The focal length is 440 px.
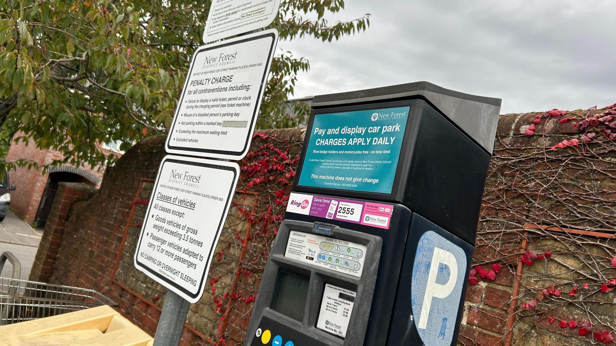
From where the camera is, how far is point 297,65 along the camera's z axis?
7094mm

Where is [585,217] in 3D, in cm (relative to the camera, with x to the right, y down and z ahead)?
(145, 23, 230)

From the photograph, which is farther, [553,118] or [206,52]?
[553,118]

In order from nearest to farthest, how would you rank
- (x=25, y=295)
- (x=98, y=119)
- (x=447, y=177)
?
1. (x=447, y=177)
2. (x=25, y=295)
3. (x=98, y=119)

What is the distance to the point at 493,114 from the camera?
1.92 metres

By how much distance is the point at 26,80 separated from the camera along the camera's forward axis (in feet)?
11.2

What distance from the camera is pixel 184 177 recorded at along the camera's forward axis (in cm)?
157

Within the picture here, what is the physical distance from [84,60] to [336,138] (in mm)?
4004

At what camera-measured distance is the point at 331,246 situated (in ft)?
5.39

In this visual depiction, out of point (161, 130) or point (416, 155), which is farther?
point (161, 130)

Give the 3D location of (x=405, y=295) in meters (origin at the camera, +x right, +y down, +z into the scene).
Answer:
(0.34, 0.42, 1.52)

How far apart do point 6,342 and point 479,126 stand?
259 cm

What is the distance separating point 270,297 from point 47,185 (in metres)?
18.7

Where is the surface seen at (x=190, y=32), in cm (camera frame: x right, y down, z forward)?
(-163, -196, 613)

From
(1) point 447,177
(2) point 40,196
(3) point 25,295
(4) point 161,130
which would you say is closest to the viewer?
(1) point 447,177

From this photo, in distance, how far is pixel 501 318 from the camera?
243cm

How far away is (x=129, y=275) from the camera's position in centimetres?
537

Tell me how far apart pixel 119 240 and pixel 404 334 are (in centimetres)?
520

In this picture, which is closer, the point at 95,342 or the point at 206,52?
the point at 206,52

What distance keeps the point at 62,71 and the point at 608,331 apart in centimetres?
646

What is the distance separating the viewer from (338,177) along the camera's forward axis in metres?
1.74

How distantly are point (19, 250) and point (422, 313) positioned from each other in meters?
12.4

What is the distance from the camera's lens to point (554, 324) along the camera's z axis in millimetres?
2258
